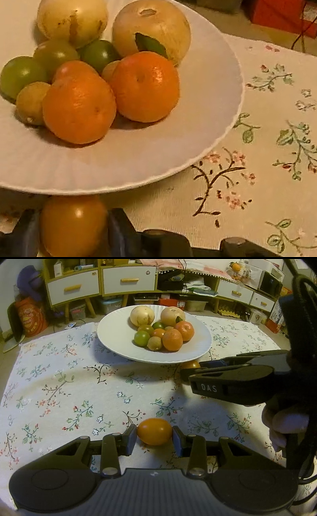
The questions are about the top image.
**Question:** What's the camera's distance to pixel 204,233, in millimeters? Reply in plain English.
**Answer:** That's 176 millimeters.

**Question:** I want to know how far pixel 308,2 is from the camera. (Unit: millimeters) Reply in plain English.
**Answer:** The depth is 986 millimeters.

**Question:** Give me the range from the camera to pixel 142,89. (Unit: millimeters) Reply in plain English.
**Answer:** 188 millimeters.

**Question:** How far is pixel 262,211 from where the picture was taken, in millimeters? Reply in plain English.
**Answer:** Approximately 193 millimeters.

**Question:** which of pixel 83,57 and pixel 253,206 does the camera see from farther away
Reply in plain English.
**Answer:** That would be pixel 83,57.

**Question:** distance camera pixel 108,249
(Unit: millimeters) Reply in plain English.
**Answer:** It's roughly 165 millimeters from the lens.

